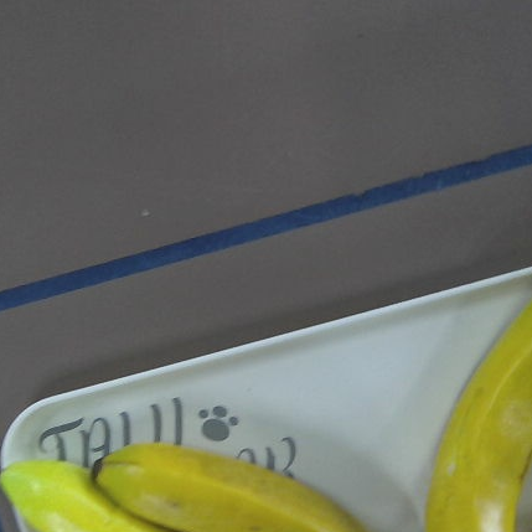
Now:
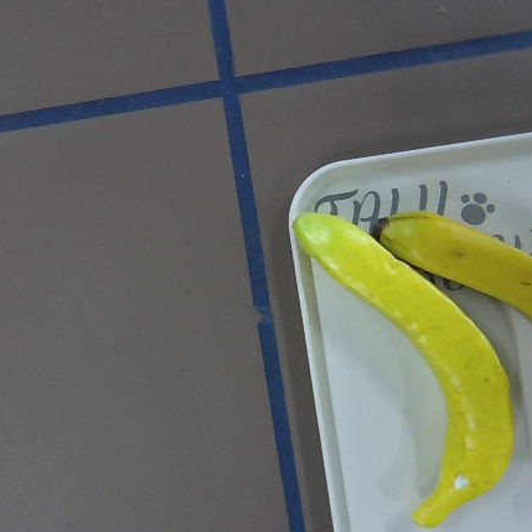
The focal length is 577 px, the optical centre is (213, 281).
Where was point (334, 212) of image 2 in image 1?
[60, 446]
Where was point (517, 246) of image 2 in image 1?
[270, 459]
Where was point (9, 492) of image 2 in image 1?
out of view
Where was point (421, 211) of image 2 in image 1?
[147, 442]
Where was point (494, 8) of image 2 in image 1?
[204, 205]
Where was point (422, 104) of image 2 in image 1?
[142, 316]
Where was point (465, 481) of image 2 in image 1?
out of view
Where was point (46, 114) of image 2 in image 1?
out of view
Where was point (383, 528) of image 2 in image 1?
out of view
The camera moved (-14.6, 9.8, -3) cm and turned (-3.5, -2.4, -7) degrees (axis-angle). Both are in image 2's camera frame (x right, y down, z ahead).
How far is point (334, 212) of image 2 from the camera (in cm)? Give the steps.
In image 1: (60, 446)
Lens distortion: small
Corrected for the turn = (60, 446) rotated by (3.5, 2.4, 7) degrees = (71, 389)
Shift in x = 71 − 334 = -263 px
Pixels from centre = 71 − 213 = -142 px
Depth = (focal length × move right − pixels from centre × move ahead) / shift = (577 × (-14.6) − (-142) × (-3)) / (-263) = (-8424.2 − 426) / (-263) = -8850.2 / (-263) = 33.7 cm
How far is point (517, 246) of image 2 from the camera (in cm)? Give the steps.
In image 1: (270, 459)
Lens distortion: small
Corrected for the turn = (270, 459) rotated by (3.5, 2.4, 7) degrees = (274, 429)
Shift in x = 274 − 517 = -243 px
Pixels from centre = 274 − 213 = 61 px
Depth = (focal length × move right − pixels from centre × move ahead) / shift = (577 × (-14.6) − 61 × (-3)) / (-243) = (-8424.2 − (-183)) / (-243) = -8241.2 / (-243) = 33.9 cm
